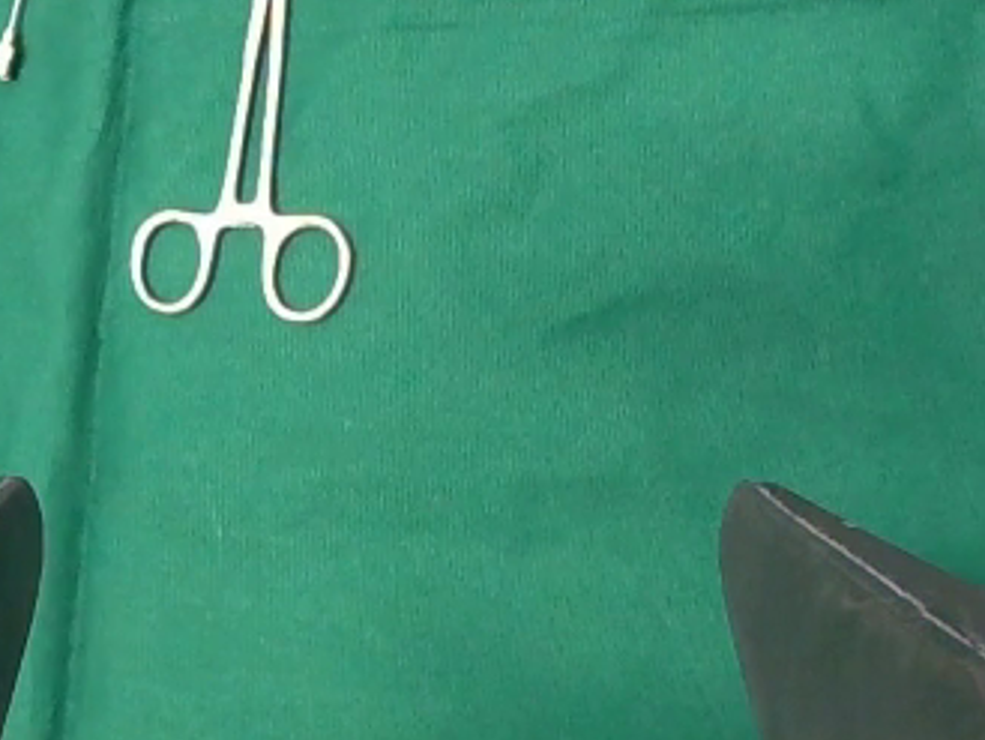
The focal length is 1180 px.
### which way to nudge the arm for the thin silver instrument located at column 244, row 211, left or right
Left.

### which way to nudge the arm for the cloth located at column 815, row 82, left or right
Right.

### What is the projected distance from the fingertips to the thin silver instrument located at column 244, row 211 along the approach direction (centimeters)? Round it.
13cm.

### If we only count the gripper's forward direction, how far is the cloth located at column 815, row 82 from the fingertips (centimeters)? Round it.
12cm.

